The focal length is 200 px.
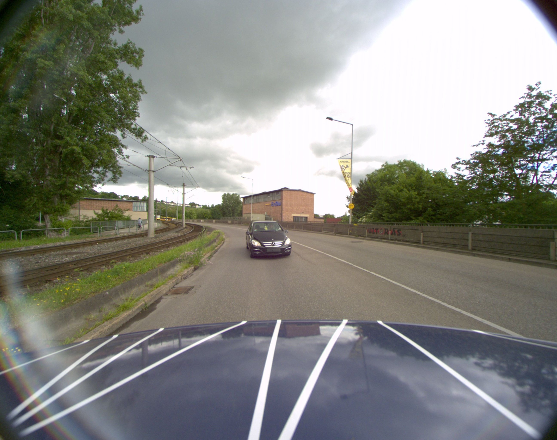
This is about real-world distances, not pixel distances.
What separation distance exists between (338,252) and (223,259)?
546 cm

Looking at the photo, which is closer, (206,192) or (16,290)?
(16,290)

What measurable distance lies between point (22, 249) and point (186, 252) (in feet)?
32.6

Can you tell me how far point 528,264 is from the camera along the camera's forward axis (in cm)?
591

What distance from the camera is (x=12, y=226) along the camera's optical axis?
15344 millimetres

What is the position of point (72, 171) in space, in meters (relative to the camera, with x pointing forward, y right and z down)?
(15.36, -16.27, -3.96)

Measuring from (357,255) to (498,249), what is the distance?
4616 mm

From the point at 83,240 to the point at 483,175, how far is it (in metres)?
28.6

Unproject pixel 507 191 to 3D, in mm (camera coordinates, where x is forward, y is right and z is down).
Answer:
(12521, 14614, -1970)

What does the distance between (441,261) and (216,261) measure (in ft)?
28.8

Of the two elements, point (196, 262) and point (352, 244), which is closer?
point (196, 262)

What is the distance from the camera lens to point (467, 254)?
7583 mm

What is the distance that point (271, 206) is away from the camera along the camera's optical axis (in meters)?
51.7

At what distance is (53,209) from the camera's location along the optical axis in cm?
1585

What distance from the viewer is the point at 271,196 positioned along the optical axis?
5212 centimetres

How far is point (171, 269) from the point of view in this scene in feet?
19.6

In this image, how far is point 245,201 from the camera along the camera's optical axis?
65.4 meters

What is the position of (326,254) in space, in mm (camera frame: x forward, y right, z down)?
(9150, 2217, 1513)

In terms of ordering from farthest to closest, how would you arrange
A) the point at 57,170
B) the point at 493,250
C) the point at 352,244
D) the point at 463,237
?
the point at 57,170 → the point at 352,244 → the point at 463,237 → the point at 493,250

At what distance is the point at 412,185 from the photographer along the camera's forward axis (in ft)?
61.1

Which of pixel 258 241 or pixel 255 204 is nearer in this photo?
pixel 258 241

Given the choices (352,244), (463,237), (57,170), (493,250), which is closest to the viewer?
(493,250)

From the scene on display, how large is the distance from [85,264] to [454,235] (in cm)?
1506
